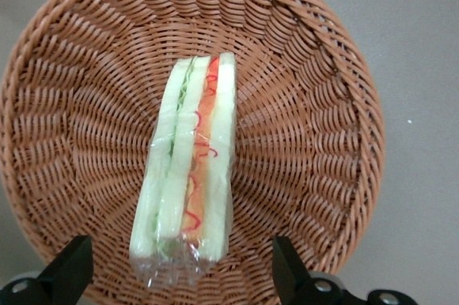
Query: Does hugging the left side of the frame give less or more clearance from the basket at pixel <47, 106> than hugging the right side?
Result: less
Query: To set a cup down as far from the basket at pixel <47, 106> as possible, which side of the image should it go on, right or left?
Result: right
